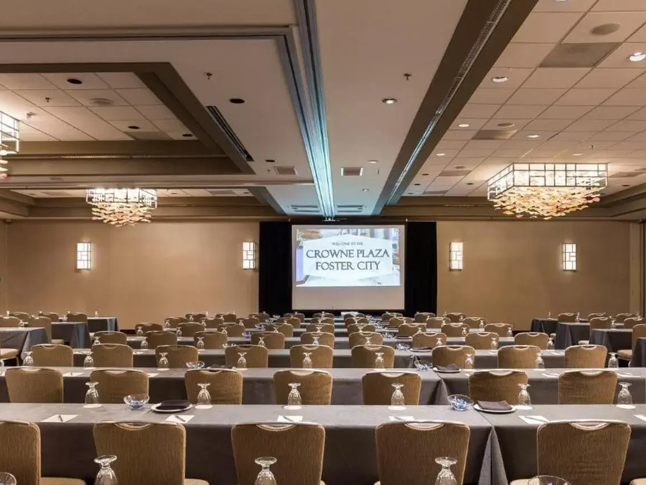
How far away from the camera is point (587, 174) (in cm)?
1262

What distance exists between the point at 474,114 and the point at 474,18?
11.9ft

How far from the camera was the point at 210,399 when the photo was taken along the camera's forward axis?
16.1 ft

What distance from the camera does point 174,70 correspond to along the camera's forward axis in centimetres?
650

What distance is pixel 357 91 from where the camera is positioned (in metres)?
7.15

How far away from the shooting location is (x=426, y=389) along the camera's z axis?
5.16m

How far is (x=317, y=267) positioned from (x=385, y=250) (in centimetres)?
205

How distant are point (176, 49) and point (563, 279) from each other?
1590cm

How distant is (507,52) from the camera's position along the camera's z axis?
6.45m

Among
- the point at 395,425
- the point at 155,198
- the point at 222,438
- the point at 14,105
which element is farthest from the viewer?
the point at 155,198

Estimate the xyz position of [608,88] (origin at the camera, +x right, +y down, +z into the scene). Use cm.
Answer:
(344, -185, 763)

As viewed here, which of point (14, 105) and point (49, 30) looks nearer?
point (49, 30)

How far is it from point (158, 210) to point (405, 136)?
10.8 m

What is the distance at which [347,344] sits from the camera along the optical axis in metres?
9.16

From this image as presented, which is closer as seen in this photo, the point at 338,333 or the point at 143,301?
the point at 338,333

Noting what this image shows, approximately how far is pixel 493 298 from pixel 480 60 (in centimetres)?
1360

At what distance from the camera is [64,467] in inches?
145

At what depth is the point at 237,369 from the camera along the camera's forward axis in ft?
17.7

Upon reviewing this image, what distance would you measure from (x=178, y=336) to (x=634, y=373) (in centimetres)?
671

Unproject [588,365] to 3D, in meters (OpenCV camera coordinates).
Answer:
(2.87, 1.32, 6.63)

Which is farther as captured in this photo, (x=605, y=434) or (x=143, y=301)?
(x=143, y=301)

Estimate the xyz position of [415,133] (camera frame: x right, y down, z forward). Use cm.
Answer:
(132, -154, 906)

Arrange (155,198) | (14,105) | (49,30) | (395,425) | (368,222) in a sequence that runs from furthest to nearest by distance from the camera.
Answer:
(368,222) → (155,198) → (14,105) → (49,30) → (395,425)
